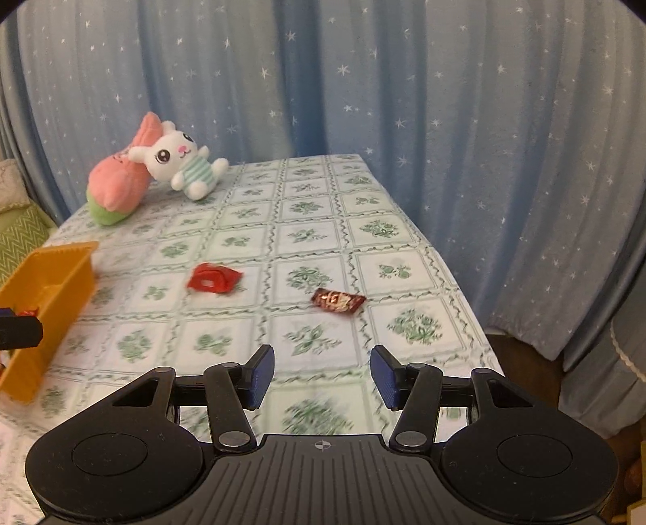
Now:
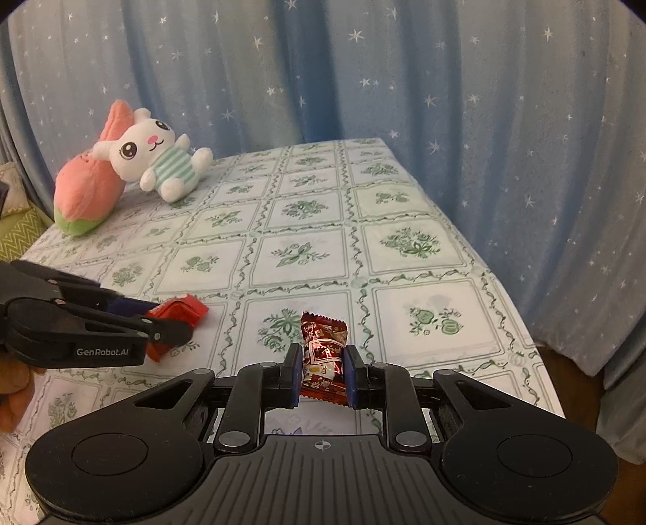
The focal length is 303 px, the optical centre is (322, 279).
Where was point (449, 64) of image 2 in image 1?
[417, 93]
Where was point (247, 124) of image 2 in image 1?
[250, 139]
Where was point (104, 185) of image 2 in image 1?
[137, 183]
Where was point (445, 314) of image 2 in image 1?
[401, 267]
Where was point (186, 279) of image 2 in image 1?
[228, 251]
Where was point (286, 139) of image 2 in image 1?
[283, 153]
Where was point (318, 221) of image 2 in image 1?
[317, 215]
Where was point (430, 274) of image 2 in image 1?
[392, 246]
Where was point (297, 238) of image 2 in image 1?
[304, 226]
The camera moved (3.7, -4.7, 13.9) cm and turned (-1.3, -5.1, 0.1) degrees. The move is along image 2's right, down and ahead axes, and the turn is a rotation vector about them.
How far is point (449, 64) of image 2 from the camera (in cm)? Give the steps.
Match in image 1: (417, 93)
Lens distortion: too large to triangulate
Estimated depth ≈ 44.8 cm
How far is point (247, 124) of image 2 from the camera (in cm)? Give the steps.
Match in image 1: (250, 139)
Lens distortion: too large to triangulate
Estimated depth ≈ 56.8 cm
